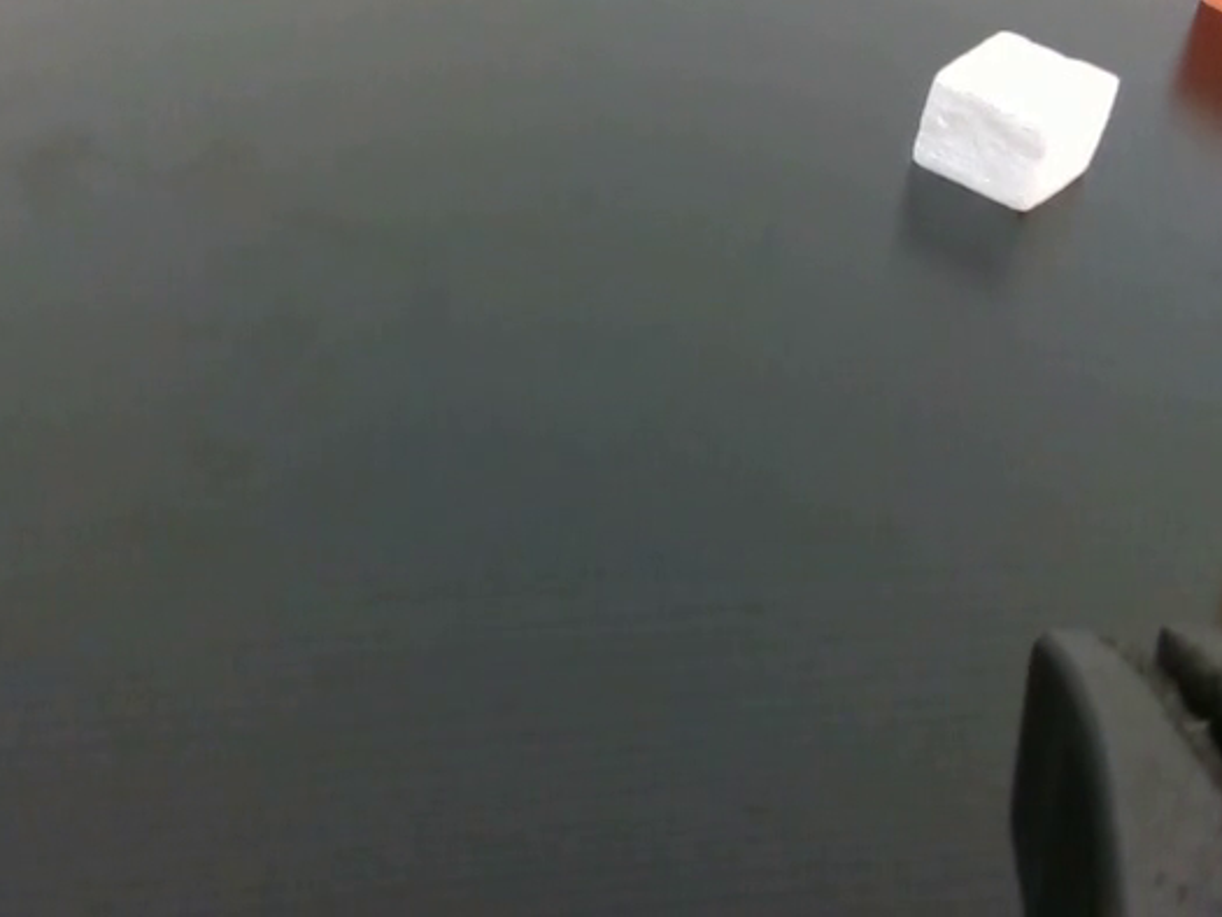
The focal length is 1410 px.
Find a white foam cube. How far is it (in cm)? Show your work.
Pixel: (1016, 117)
Endpoints: (932, 86), (1093, 155)
Apparent span = √((1093 − 932)² + (155 − 86)²) = 175 px
True span ≈ 4.8 cm
Distance = focal length × true span / apparent span = 1410 × 4.8 / 175 = 38.7 cm
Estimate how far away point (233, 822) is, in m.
0.218
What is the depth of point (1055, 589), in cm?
26.6
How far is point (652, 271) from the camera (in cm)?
33.9
